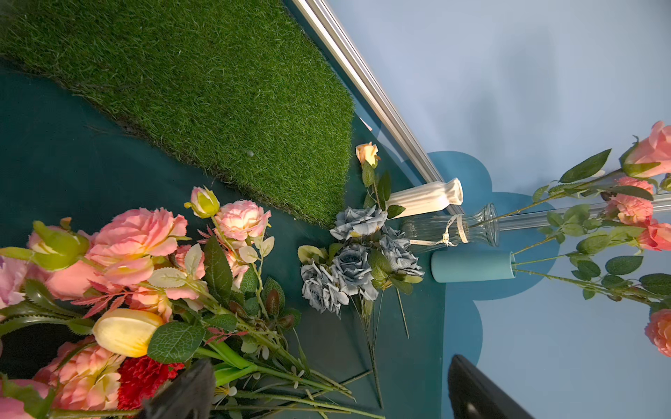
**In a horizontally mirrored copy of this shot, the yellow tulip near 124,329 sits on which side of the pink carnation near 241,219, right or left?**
right

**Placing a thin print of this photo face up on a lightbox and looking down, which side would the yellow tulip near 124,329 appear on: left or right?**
left

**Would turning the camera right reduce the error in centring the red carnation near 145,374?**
no

